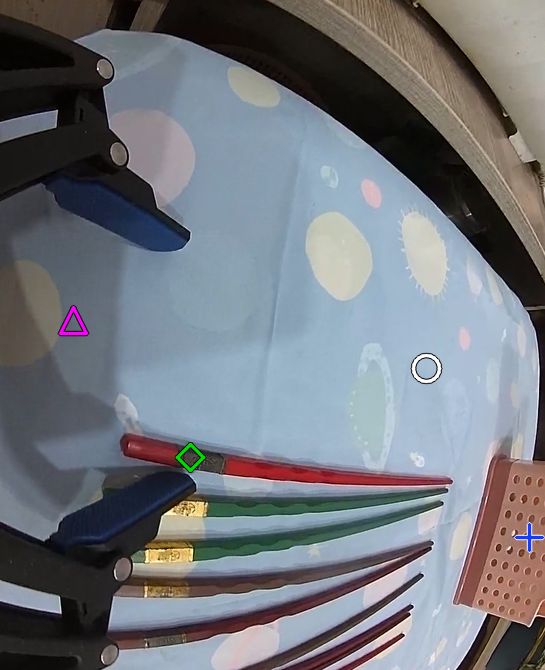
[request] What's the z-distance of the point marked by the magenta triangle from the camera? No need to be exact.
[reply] approximately 10 centimeters
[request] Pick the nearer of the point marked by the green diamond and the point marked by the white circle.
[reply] the point marked by the green diamond
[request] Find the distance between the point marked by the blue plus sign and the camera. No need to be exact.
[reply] approximately 21 centimeters
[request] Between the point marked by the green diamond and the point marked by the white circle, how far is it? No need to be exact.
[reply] approximately 16 centimeters
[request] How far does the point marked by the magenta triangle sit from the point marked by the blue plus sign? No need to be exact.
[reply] approximately 39 centimeters
